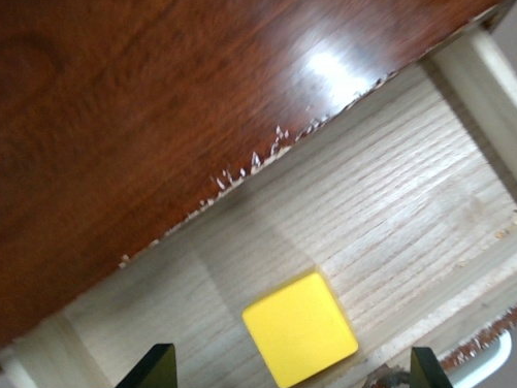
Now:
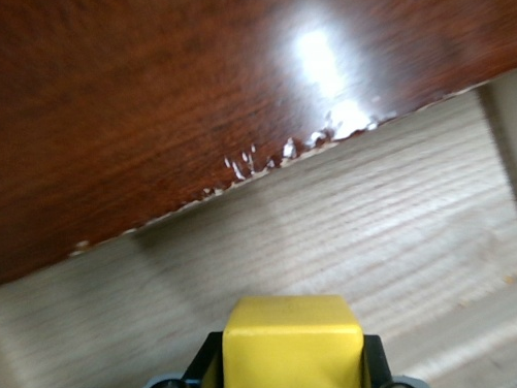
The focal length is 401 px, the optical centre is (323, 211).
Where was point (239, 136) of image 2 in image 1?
[217, 158]
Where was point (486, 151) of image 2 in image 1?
[451, 126]
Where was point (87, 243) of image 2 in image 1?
[127, 256]
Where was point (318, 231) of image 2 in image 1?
[319, 226]
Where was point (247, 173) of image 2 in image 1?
[227, 184]
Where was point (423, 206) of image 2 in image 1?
[405, 186]
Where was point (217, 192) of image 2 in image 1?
[209, 202]
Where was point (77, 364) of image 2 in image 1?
hidden
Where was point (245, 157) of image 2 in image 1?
[224, 172]
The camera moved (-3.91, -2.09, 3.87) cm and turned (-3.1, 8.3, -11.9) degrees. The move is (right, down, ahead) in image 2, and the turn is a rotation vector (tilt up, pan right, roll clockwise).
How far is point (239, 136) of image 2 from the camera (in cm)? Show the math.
In image 1: (217, 158)
Lens distortion: small
With the camera's turn undone = (217, 158) rotated by (3.1, -8.3, 11.9) degrees = (168, 104)
Disparity in x = 168 - 239 = -71 px
Pixels from centre = 168 - 323 = -155 px
Depth = (focal length × move right - pixels from centre × move ahead) / disparity = (401 × (-3.91) - (-155) × 3.87) / (-71) = (-1567.91 - (-599.85)) / (-71) = -968.06 / (-71) = 13.6 cm
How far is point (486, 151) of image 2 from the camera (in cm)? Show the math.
In image 1: (451, 126)
Lens distortion: small
With the camera's turn undone = (451, 126) rotated by (3.1, -8.3, 11.9) degrees = (407, 129)
Disparity in x = 407 - 486 = -79 px
Pixels from centre = 407 - 323 = 84 px
Depth = (focal length × move right - pixels from centre × move ahead) / disparity = (401 × (-3.91) - 84 × 3.87) / (-79) = (-1567.91 - 325.08) / (-79) = -1892.99 / (-79) = 24.0 cm
